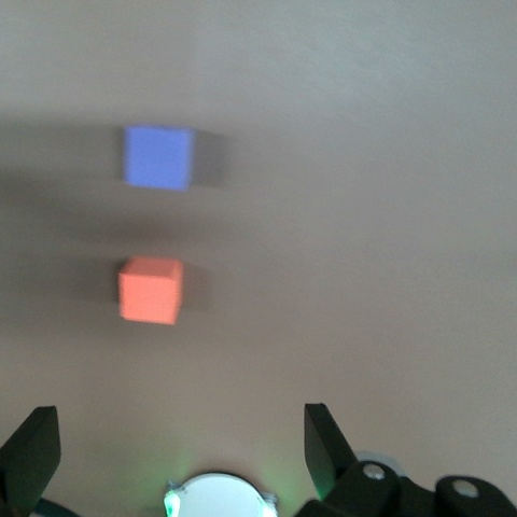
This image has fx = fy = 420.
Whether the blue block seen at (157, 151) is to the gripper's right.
no
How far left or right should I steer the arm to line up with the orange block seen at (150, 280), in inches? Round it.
left by 2
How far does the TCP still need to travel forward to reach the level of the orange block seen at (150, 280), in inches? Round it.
13
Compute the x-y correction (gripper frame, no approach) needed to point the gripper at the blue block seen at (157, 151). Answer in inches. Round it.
left by 2, up by 6
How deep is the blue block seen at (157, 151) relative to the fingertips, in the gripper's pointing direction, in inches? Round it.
11
